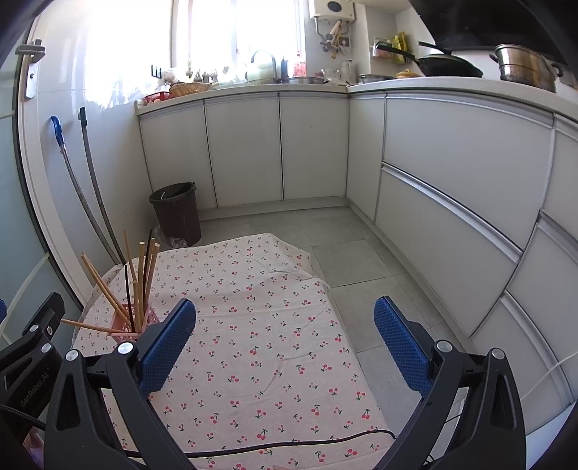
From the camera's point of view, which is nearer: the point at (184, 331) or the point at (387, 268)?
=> The point at (184, 331)
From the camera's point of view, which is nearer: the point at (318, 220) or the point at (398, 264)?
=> The point at (398, 264)
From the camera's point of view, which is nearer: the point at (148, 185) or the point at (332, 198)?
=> The point at (148, 185)
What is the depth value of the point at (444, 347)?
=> 2.5in
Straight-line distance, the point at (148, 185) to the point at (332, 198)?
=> 44.5in
